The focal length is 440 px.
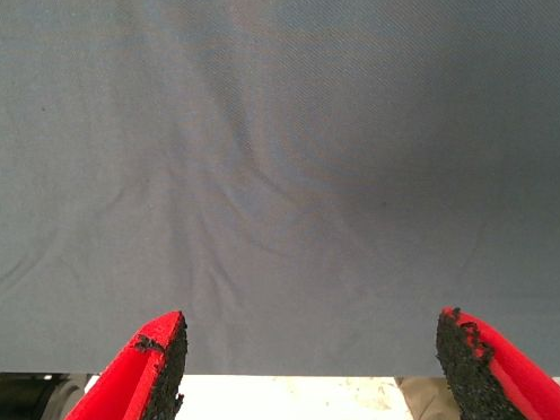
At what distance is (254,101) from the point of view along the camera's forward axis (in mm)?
205

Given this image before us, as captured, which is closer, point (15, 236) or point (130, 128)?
point (130, 128)

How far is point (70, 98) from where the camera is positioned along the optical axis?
202 millimetres

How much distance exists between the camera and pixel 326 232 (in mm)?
243

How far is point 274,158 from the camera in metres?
0.22

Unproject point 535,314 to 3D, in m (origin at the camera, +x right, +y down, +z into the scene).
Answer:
(0.162, 0.066, 0.275)

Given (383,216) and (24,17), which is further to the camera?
(383,216)

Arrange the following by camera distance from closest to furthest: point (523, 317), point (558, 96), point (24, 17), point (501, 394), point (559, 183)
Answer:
point (501, 394) < point (24, 17) < point (558, 96) < point (559, 183) < point (523, 317)

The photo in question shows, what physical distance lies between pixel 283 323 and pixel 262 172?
10.7 cm

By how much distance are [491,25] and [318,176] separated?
10.4cm

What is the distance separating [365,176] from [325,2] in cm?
8.6

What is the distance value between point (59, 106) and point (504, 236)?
24.4 centimetres

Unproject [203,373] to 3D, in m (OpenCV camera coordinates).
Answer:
(-0.053, 0.113, 0.300)

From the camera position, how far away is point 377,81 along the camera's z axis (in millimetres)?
202

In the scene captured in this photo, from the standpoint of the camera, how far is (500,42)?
19.4 centimetres

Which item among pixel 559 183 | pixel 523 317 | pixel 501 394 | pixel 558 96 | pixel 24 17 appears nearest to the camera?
pixel 501 394

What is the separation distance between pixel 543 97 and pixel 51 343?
1.052ft

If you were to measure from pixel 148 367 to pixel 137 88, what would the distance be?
15.8cm

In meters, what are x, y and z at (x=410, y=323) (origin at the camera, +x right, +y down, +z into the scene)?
(0.083, 0.073, 0.278)

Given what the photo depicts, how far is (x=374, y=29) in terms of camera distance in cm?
19.0

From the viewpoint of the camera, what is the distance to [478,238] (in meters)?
0.25

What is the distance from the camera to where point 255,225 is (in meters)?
0.24

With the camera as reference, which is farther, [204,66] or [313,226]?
[313,226]
